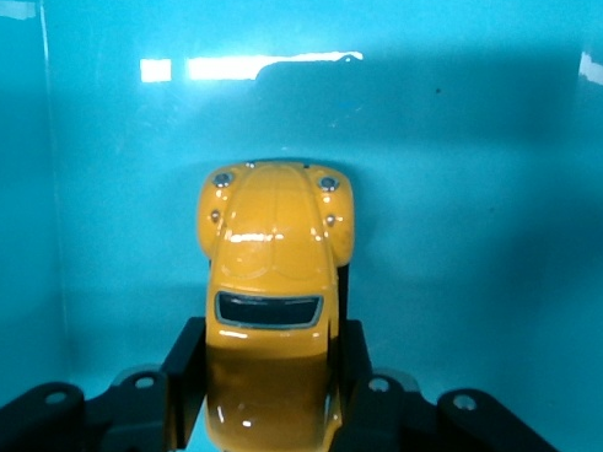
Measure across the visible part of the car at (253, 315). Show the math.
True size ≈ 3.7 cm
Edge pixels: (206, 315), (340, 315)
Size in the image = 340 - 206 = 134 px
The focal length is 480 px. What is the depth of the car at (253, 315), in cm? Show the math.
Distance from the camera = focal length · true size / size in the image = 480 · 3.7 / 134 = 13.3 cm
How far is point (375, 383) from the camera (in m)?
0.117
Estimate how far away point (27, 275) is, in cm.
16.5
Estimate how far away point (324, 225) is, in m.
0.137
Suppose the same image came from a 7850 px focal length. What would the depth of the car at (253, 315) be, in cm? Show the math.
Distance from the camera = focal length · true size / size in the image = 7850 · 3.7 / 134 = 216.8 cm
